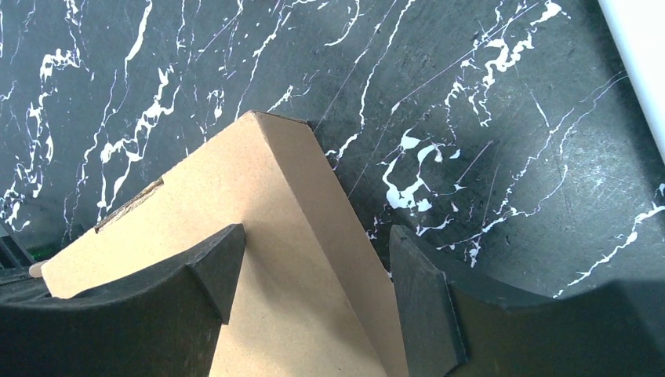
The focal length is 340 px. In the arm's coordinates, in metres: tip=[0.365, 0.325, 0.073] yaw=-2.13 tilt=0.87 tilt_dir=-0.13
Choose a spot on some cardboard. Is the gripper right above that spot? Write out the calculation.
Cardboard: pixel (312, 326)
Where the gripper would land: (315, 232)
Error right in the image ≈ 0.001 m
Error up in the image ≈ -0.041 m
Image right, in the arm's axes = (cos(yaw), sin(yaw)) = (cos(-2.13), sin(-2.13)) = (-0.531, -0.848)
Image up, in the arm's axes = (-sin(yaw), cos(yaw)) = (0.848, -0.531)
Move = error right * image right + error up * image up = 0.001 * (-0.531, -0.848) + (-0.041) * (0.848, -0.531) = (-0.035, 0.021) m
New position = tip + move = (0.365, 0.325) + (-0.035, 0.021) = (0.330, 0.346) m
Distance to move = sqrt((-0.035)^2 + 0.021^2) = 0.041 m
Lined up (within 0.02 m)? 0.041 >= 0.02, so no
